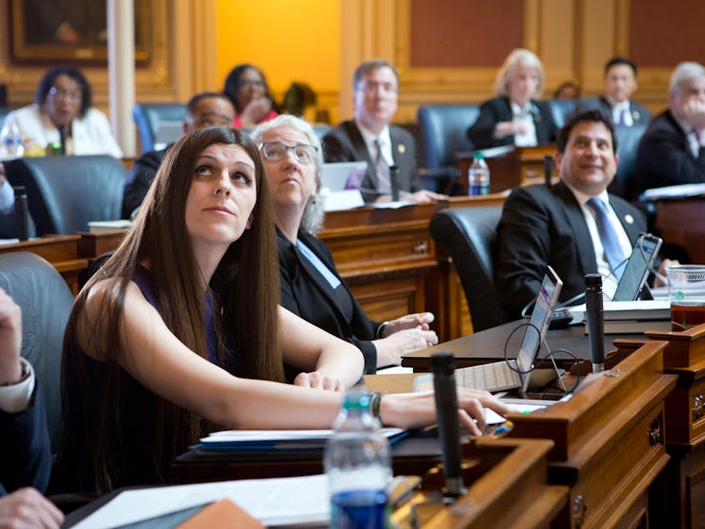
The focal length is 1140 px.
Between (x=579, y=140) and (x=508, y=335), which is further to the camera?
(x=579, y=140)

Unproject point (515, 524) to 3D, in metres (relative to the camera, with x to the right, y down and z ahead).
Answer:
(0.21, 0.34, 1.49)

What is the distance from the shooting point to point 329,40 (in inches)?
463

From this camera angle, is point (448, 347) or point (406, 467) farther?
point (448, 347)

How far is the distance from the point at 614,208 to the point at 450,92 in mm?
6409

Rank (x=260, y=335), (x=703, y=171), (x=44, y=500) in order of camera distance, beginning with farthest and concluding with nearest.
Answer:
(x=703, y=171) > (x=260, y=335) > (x=44, y=500)

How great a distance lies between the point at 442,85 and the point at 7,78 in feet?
12.3

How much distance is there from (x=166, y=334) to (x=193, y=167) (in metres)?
0.42

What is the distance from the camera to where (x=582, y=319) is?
9.83 feet

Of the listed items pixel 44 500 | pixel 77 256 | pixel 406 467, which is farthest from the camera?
pixel 77 256

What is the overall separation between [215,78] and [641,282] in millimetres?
7505

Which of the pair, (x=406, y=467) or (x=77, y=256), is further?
(x=77, y=256)

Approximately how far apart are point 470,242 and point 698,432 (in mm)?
1320

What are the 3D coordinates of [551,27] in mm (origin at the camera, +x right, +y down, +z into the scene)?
(1795, -2132, 10304)

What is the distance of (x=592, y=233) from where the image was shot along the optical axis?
12.8 feet

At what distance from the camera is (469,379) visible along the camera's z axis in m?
2.36

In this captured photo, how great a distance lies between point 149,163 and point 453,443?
346 cm

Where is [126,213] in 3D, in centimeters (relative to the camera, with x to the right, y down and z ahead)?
(-94, -21, 476)

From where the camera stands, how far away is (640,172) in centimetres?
637

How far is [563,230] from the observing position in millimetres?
3795

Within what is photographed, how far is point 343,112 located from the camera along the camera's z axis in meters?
10.2

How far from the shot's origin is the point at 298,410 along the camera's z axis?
1922 mm

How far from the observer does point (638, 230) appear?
13.2 ft
